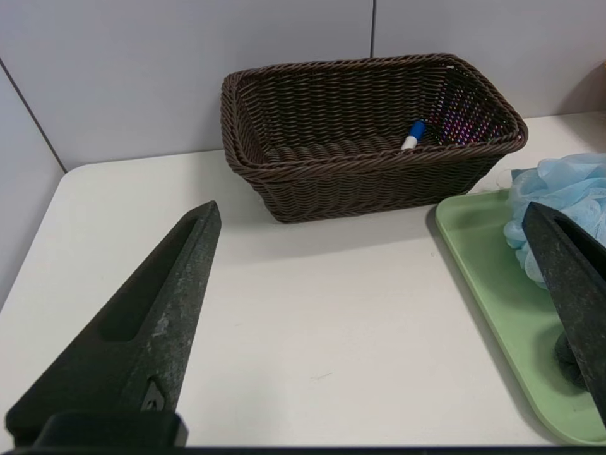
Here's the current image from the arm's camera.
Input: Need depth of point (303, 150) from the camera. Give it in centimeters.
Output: About 53.3 cm
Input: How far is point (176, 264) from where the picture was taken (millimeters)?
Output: About 93 mm
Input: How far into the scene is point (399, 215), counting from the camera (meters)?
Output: About 0.446 m
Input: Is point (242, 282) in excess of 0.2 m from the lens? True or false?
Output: True
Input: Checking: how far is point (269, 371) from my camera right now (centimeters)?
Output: About 33.2 cm
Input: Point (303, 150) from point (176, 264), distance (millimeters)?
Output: About 454 mm
